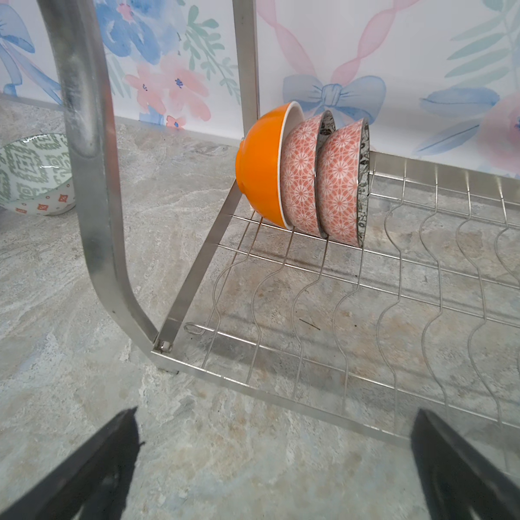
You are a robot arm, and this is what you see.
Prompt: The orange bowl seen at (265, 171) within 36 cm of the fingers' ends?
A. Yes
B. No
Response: A. Yes

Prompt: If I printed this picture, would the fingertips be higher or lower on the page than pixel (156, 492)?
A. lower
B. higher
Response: B. higher

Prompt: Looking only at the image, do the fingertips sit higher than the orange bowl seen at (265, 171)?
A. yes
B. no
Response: B. no

